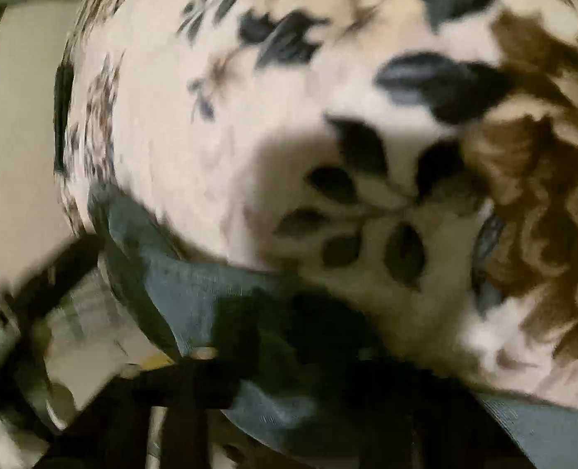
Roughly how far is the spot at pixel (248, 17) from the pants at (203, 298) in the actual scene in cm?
Going straight from the spot at pixel (248, 17) to the pants at (203, 298) covers 19.2 centimeters.
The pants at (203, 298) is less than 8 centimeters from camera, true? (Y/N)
N
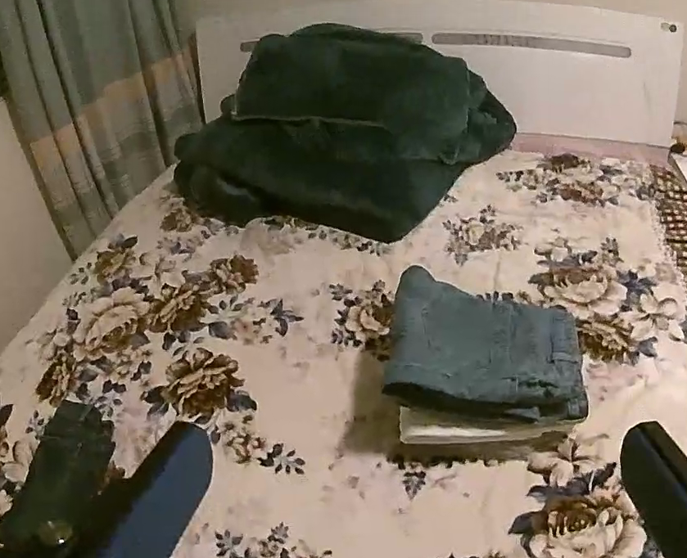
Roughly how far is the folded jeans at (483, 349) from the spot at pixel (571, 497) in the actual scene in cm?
Going straight from the folded jeans at (483, 349) to the spot at pixel (571, 497) covers 27.7 centimeters.
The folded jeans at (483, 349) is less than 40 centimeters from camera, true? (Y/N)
N
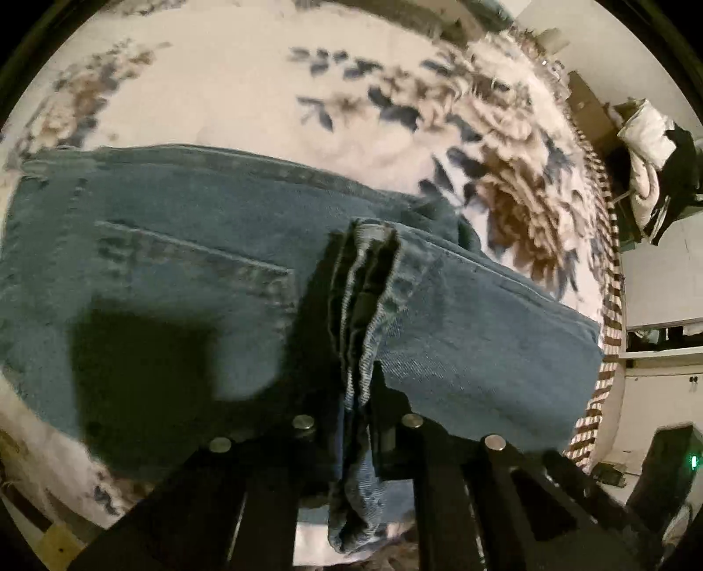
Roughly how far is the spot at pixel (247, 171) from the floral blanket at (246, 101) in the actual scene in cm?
Going straight from the spot at pixel (247, 171) to the floral blanket at (246, 101) covers 8.8 centimeters.
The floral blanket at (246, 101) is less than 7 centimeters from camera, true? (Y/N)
N
